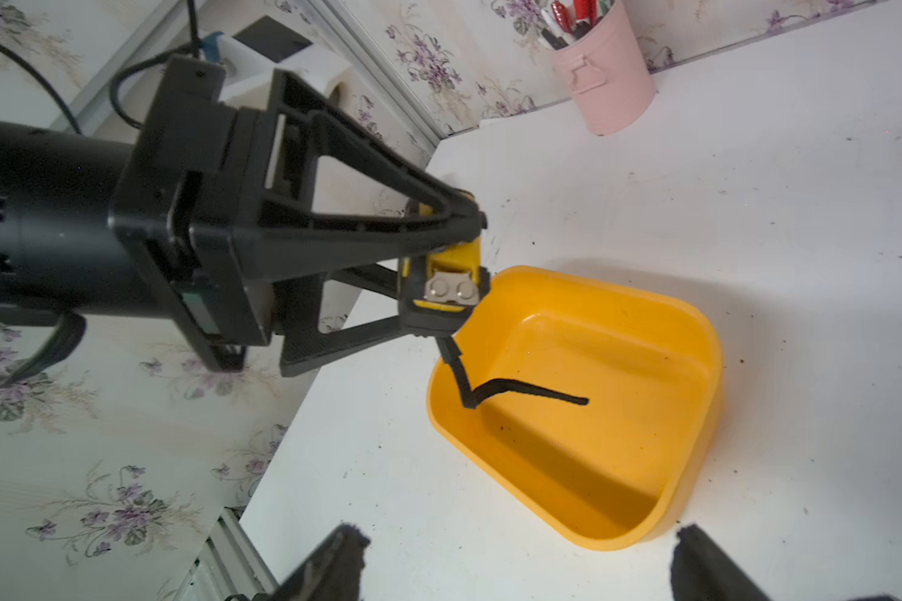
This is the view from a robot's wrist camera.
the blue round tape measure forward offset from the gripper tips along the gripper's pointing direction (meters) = not in the image
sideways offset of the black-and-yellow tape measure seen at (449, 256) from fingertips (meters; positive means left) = 0.026
